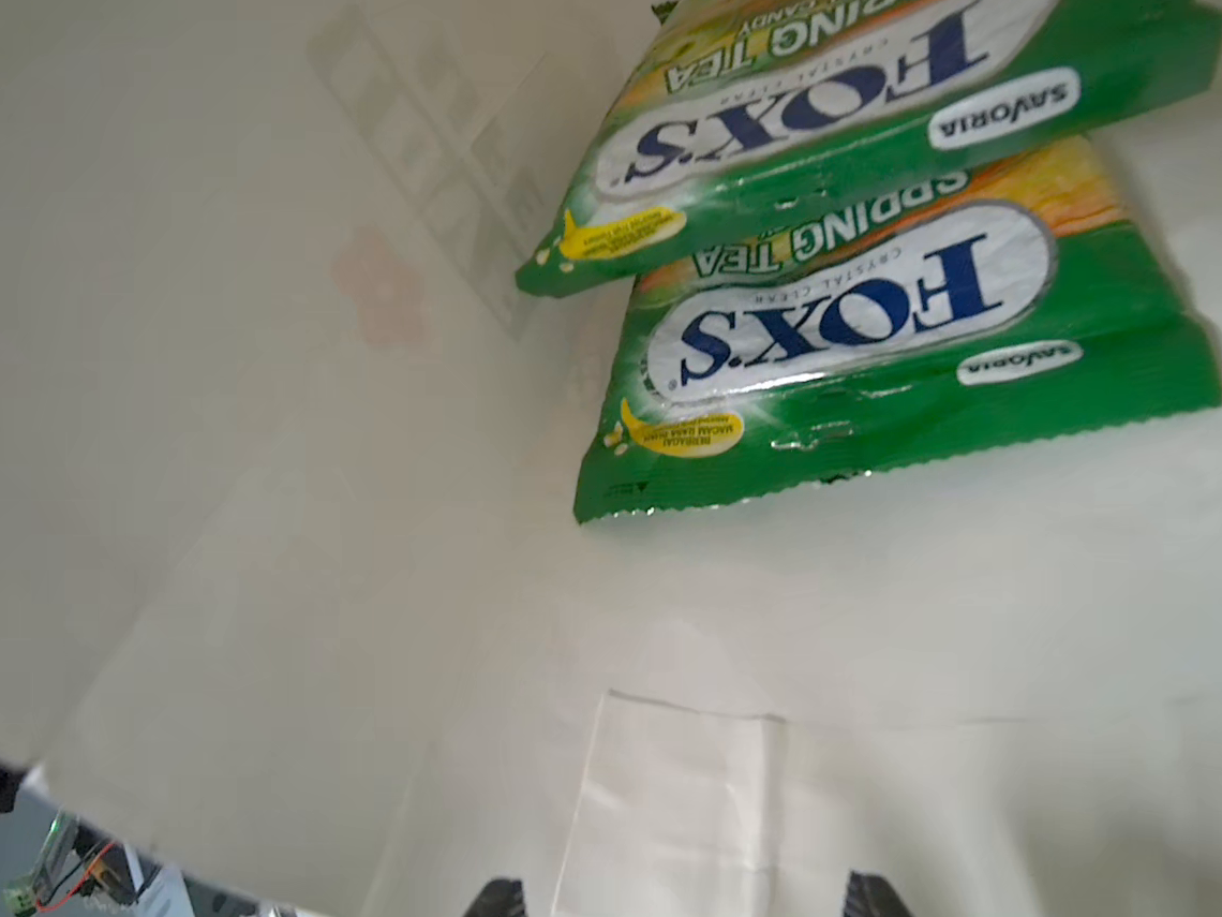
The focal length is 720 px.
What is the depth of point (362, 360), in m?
0.167
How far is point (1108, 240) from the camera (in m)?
0.154
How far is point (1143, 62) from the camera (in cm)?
13.1
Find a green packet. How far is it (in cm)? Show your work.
Position in the image: (956, 316)
Opposite edges: (611, 377), (1160, 268)
Size in pixels = √((1160 - 611)² + (377 - 268)²) = 560 px
Actual size ≈ 13.1 cm
Depth = focal length × actual size / size in pixels = 720 × 13.1 / 560 = 16.8 cm
